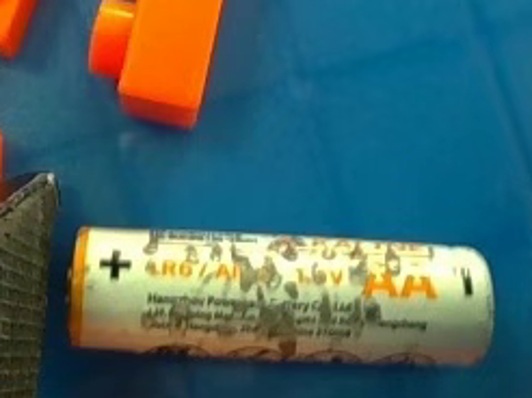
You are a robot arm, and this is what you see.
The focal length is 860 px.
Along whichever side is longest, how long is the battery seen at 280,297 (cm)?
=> 4.9 centimeters end to end.
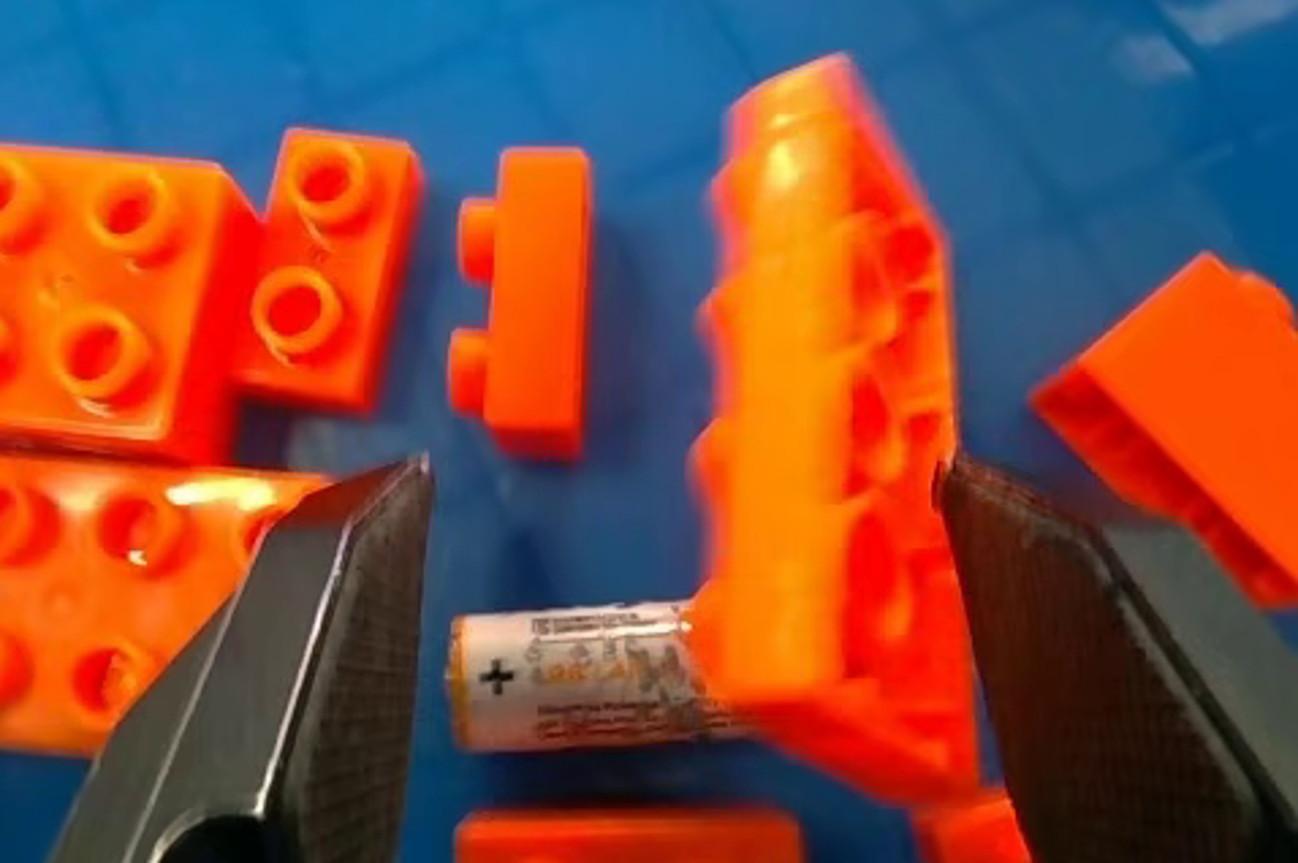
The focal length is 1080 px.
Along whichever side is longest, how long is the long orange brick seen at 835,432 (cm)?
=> 6.6 centimeters end to end.
